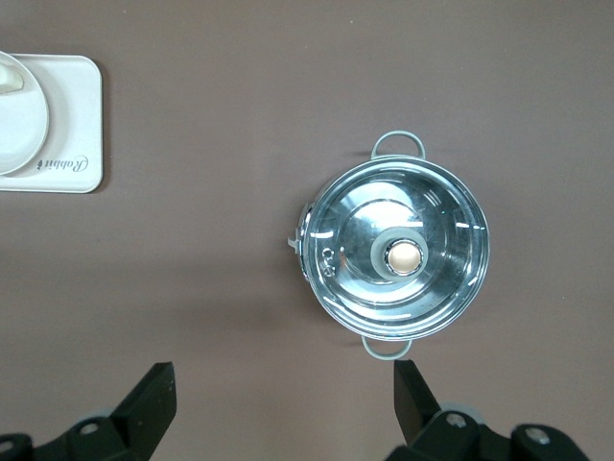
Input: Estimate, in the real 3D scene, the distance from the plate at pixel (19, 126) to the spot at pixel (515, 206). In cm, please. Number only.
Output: 83.2
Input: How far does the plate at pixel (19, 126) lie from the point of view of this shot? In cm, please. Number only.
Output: 61.3
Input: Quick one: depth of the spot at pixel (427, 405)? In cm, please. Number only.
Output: 11.4
